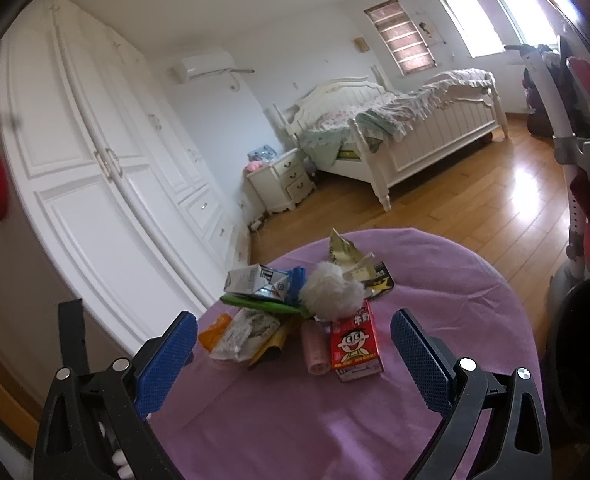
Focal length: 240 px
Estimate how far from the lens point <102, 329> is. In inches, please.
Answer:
roughly 15 in
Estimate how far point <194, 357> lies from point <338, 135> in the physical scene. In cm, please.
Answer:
roughly 206 cm
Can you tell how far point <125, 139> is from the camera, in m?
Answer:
roughly 0.85 m
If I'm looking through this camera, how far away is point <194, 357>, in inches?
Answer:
roughly 15 in
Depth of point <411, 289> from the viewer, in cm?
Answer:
roughly 28 cm
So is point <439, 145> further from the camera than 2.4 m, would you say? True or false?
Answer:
false
